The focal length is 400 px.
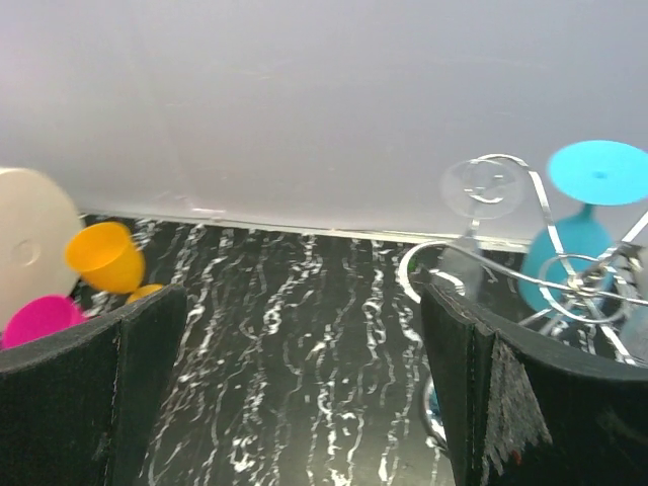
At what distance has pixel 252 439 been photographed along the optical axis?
1.737 ft

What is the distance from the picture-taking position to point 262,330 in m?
0.622

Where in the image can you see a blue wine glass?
(596, 170)

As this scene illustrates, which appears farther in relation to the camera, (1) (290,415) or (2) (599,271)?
(1) (290,415)

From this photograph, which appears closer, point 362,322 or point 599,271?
point 599,271

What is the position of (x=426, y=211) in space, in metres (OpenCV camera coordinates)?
(0.176, -0.062, 0.690)

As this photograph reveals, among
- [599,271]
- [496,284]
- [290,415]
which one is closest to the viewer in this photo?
[599,271]

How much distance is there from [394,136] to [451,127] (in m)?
0.080

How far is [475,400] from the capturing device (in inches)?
3.95

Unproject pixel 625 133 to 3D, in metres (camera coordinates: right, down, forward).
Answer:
(0.394, -0.149, 0.516)

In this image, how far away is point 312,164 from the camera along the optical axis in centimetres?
64.6

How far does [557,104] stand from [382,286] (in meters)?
0.353

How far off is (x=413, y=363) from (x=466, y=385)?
19.51 inches

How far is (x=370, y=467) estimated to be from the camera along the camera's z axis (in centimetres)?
50.1

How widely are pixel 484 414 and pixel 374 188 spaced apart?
0.590 m

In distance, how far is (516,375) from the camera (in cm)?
8.0

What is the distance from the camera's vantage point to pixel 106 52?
54.3 cm

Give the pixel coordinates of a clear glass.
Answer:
[483,188]

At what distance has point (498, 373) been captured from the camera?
8.8cm
